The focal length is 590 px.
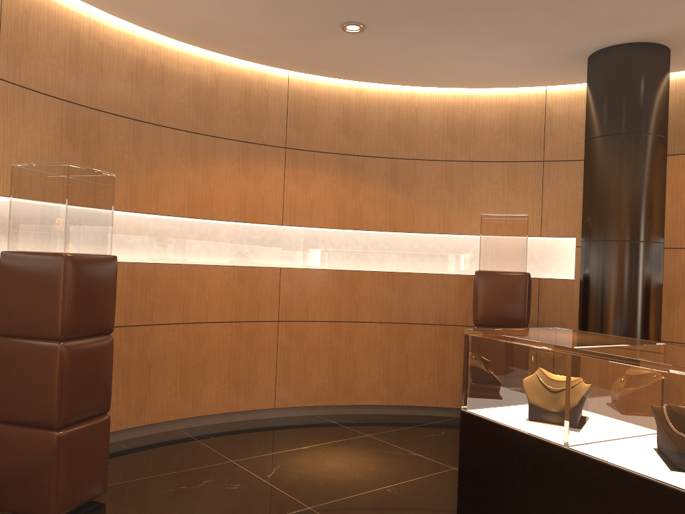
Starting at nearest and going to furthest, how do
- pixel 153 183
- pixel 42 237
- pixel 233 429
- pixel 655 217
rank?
1. pixel 42 237
2. pixel 655 217
3. pixel 153 183
4. pixel 233 429

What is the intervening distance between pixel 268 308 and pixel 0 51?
2966 mm

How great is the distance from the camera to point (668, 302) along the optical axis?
5.27 metres

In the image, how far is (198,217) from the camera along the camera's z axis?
5.23 m

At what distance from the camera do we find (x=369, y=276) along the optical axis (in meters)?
5.96

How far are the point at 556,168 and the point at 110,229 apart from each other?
4.18m

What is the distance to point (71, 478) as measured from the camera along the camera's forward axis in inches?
131

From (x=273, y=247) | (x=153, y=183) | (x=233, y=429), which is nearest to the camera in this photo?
(x=153, y=183)

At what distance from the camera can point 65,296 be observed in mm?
3259

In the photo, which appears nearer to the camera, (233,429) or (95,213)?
(95,213)

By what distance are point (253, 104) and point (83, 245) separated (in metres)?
2.59

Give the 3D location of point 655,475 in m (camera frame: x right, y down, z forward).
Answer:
(1.00, 0.70, 1.89)

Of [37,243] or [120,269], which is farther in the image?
[120,269]

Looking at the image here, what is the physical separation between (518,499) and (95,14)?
4.34 m

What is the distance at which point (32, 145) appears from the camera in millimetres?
4047

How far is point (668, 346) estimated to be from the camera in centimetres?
238

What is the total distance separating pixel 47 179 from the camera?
3331mm

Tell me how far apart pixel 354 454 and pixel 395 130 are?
10.4 ft

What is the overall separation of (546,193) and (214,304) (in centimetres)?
336

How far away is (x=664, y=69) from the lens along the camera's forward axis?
462cm

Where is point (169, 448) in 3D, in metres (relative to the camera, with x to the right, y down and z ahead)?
(-1.36, 1.51, 4.68)

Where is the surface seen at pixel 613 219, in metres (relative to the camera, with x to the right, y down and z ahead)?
(2.11, -0.29, 4.62)

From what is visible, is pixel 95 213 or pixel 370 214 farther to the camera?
pixel 370 214
